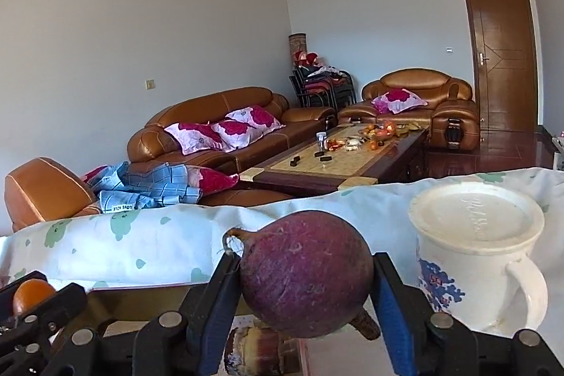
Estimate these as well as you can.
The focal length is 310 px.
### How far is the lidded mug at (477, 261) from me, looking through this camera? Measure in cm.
15.6

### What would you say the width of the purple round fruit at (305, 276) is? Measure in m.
0.046

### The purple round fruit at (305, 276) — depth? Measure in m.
0.091

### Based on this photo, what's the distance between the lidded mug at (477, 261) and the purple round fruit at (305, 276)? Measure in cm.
12.1

